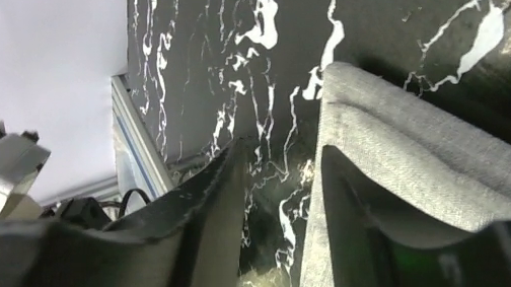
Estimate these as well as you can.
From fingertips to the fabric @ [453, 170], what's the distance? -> 6.0 centimeters.
